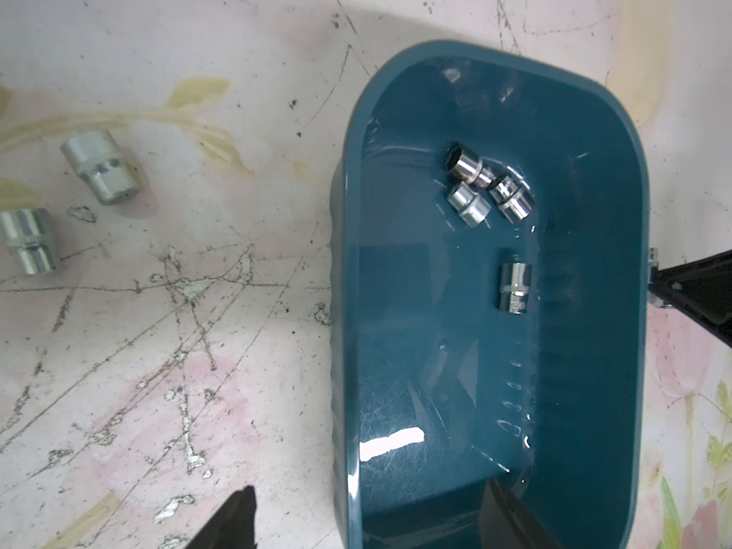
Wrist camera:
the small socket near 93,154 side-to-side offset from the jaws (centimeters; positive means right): -10.6
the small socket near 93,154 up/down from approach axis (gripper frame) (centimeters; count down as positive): -7.6
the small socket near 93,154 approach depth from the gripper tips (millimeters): 85
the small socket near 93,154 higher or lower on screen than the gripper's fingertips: higher
